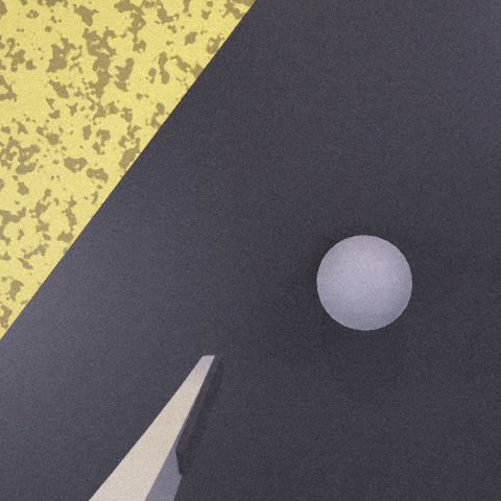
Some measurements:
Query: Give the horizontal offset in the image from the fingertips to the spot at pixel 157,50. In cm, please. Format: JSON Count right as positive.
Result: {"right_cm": -8.8}
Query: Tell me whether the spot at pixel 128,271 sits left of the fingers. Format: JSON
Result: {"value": true}
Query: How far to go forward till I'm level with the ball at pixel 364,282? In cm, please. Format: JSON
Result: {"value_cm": 5.8}
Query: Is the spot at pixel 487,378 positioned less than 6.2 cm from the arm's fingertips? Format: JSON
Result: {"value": false}
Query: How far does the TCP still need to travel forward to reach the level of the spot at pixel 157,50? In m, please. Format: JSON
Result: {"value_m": 0.117}
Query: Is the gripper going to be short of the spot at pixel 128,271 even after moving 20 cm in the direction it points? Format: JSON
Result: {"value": false}
